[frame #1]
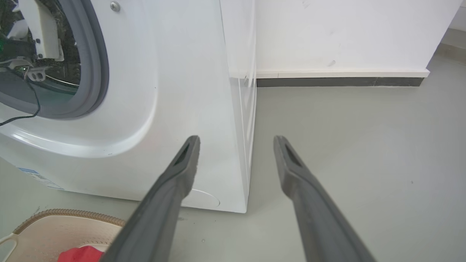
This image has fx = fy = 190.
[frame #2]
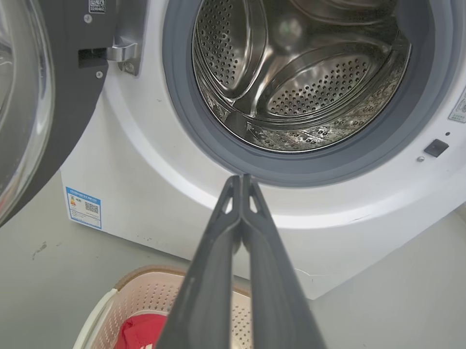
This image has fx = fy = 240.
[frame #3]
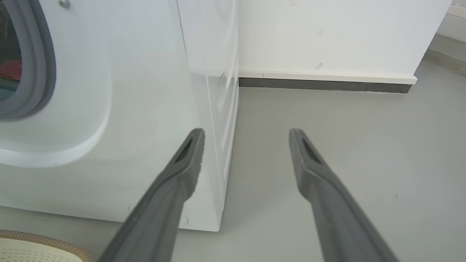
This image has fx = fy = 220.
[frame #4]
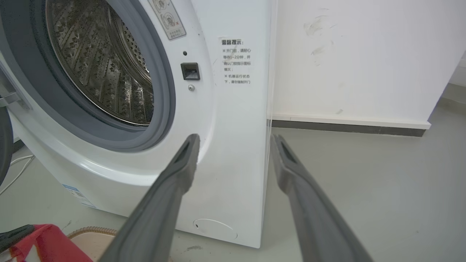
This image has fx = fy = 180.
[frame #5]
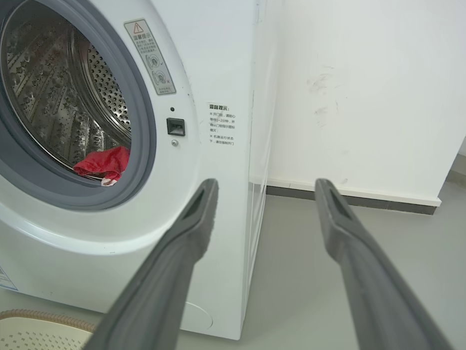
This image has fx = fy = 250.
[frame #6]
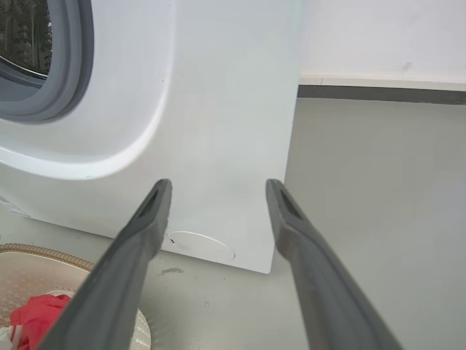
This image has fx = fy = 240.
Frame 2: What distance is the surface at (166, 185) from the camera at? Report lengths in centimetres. 40.3 cm
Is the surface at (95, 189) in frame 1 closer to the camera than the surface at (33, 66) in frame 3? no
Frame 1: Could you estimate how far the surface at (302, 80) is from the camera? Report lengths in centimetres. 80.4 cm
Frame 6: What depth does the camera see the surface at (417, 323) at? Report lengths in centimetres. 37.5 cm
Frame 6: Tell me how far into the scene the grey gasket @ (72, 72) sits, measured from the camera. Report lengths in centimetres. 18.8 cm
